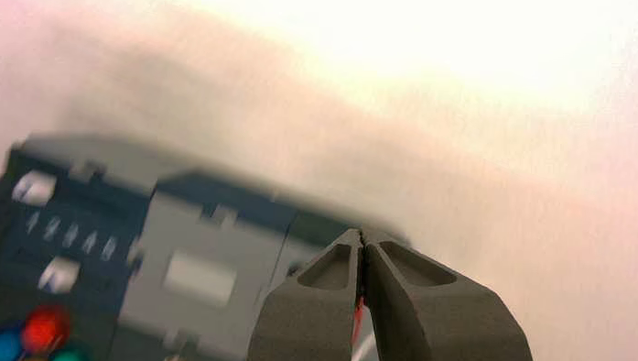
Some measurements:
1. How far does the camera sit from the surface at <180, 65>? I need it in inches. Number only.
13.7
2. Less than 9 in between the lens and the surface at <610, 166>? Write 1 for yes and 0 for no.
0
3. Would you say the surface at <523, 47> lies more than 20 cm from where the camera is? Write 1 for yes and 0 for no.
1
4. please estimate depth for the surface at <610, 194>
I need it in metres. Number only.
0.327
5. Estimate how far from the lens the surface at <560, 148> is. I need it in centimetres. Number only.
32.5
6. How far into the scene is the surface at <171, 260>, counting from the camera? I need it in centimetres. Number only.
28.2
